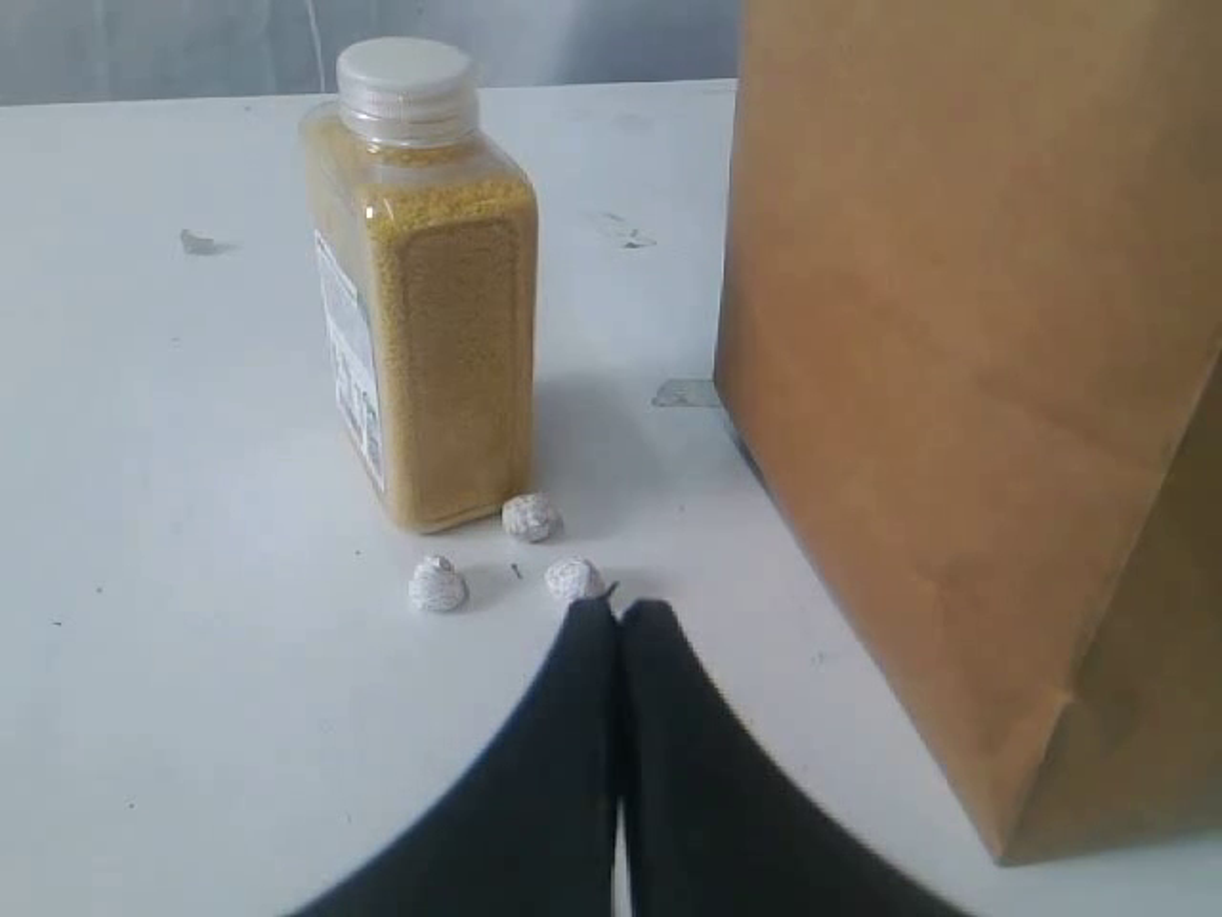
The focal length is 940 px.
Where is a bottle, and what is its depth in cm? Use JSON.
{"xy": [424, 287], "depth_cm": 27.3}
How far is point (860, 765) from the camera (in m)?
0.275
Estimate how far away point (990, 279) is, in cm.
20.7
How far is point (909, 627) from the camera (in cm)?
28.3
